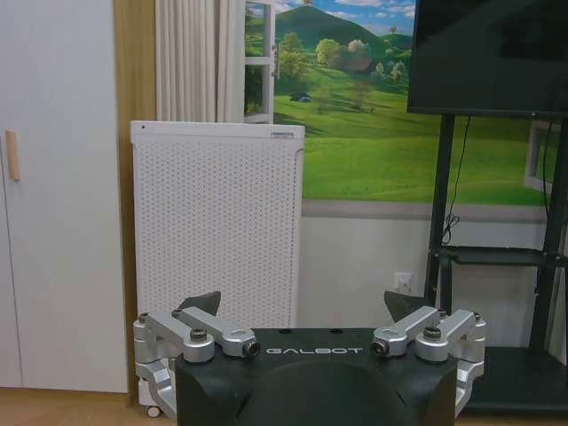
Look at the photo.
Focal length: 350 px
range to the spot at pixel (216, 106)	146.3 cm.
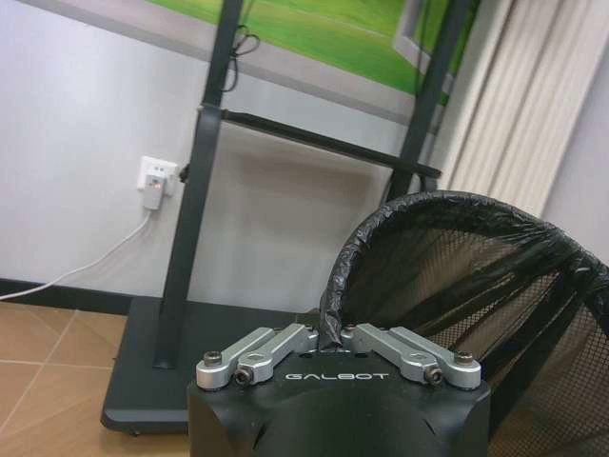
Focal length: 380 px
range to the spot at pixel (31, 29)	80.0 cm.
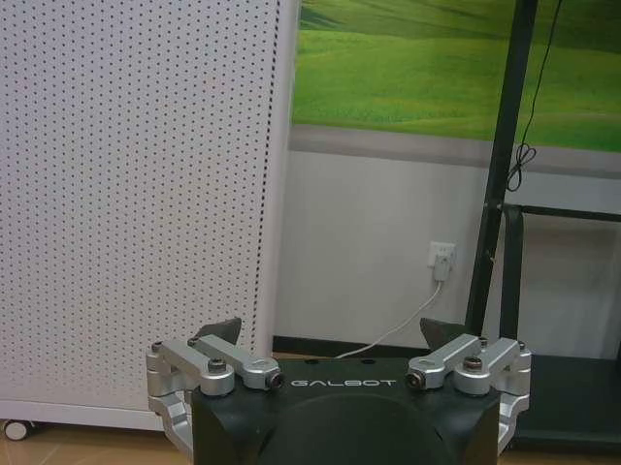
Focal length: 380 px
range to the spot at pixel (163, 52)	68.5 cm.
